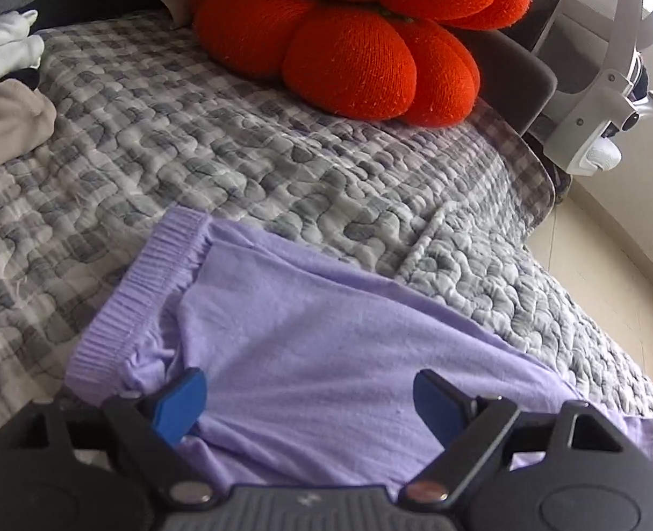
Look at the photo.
| depth reading for the quilted bed at (205, 160) | 25 cm |
| the quilted bed at (205, 160) to the spot at (373, 206) straight line | 12 cm |
| the spot at (496, 8) vs the spot at (373, 206) farther | the spot at (496, 8) |
